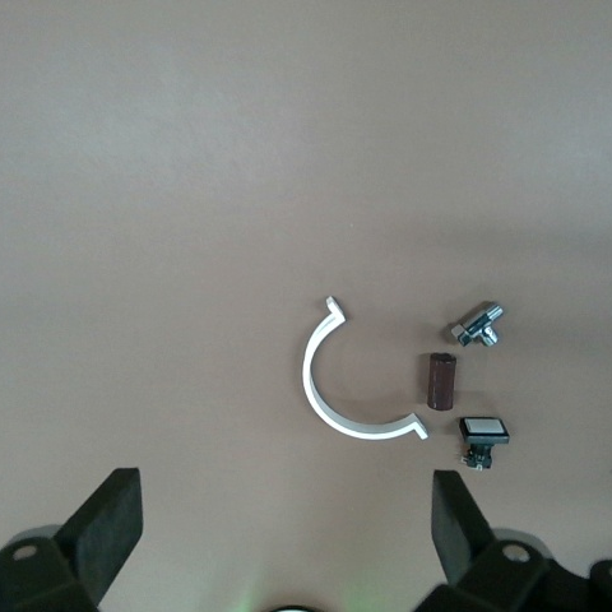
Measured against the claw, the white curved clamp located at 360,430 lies right.
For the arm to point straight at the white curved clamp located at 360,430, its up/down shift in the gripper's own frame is 0.115 m down.
